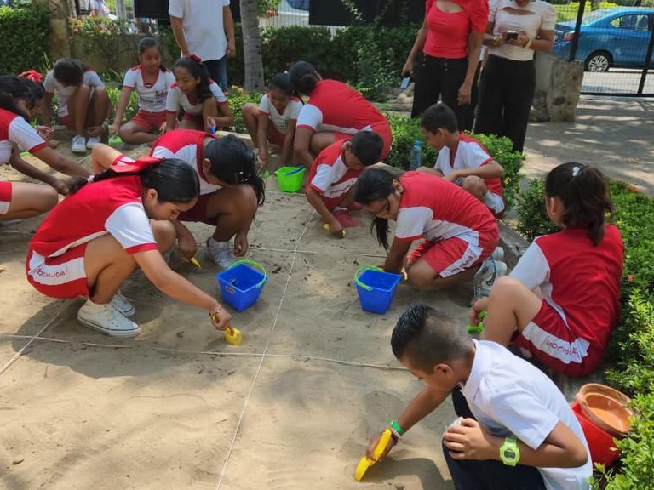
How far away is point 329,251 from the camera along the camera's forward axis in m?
4.06

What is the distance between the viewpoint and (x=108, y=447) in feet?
7.60

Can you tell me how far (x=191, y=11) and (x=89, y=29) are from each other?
517 cm

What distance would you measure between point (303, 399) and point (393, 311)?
36.9 inches

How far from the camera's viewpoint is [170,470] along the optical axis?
2222mm

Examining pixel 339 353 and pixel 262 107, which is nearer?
pixel 339 353

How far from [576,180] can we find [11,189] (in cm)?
332

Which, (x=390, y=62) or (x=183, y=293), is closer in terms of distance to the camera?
(x=183, y=293)

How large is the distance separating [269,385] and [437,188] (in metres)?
1.44

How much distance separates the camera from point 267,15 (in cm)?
1219

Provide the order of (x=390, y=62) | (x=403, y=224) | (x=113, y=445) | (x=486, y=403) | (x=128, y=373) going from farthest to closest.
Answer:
(x=390, y=62) > (x=403, y=224) > (x=128, y=373) > (x=113, y=445) > (x=486, y=403)

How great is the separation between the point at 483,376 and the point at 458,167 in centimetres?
266

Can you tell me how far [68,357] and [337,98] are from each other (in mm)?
2996

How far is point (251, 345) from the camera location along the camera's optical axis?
3.00m

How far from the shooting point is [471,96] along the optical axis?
18.4ft

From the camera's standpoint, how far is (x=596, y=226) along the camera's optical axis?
246 cm

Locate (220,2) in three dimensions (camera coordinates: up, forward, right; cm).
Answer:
(248, 618, -109)

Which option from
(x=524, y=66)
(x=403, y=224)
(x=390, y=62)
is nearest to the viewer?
(x=403, y=224)

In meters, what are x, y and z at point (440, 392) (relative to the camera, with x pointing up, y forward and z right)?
(-0.51, 2.09, 0.39)

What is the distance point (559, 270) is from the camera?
245cm

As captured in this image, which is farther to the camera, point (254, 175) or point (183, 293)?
point (254, 175)

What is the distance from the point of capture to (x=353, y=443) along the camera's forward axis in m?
2.39

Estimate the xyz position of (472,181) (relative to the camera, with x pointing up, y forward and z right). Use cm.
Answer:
(42, 401, 97)
